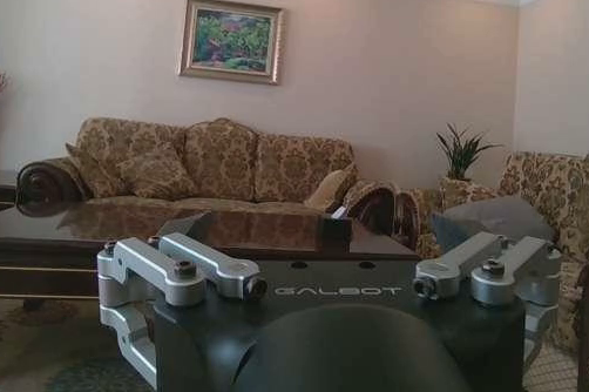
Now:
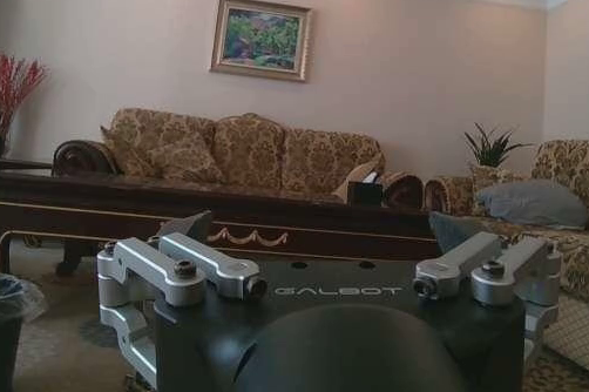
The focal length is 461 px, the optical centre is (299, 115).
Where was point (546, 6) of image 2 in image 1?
[518, 2]
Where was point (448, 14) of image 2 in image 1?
[422, 12]
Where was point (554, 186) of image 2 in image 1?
[520, 203]
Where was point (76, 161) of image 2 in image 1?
[41, 184]
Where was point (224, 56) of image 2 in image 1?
[194, 60]
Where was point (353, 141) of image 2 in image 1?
[326, 146]
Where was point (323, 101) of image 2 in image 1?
[296, 104]
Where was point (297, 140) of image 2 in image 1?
[270, 146]
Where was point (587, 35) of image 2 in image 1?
[557, 36]
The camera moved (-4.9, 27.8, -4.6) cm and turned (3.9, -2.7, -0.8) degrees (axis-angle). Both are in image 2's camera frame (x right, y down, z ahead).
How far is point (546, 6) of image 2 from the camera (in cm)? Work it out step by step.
Match in image 1: (518, 2)
Lens distortion: small
Corrected for the turn = (518, 2) rotated by (-3.9, 2.7, 0.8) degrees = (543, 36)
Parallax in y = 36 - 6 = 30 px
Pixels from centre = 36 - 115 = -79 px
Depth = (focal length * move down - pixels from centre * move ahead) / parallax = (461 * 27.8 - (-79) * (-4.6)) / 30 = (12815.8 - 363.4) / 30 = 12452.4 / 30 = 415.1 cm
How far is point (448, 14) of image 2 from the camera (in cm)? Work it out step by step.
Match in image 1: (422, 12)
Lens distortion: small
Corrected for the turn = (422, 12) rotated by (-3.9, 2.7, 0.8) degrees = (445, 45)
Parallax in y = 45 - 14 = 31 px
Pixels from centre = 45 - 115 = -70 px
Depth = (focal length * move down - pixels from centre * move ahead) / parallax = (461 * 27.8 - (-70) * (-4.6)) / 31 = (12815.8 - 322) / 31 = 12493.8 / 31 = 403.0 cm
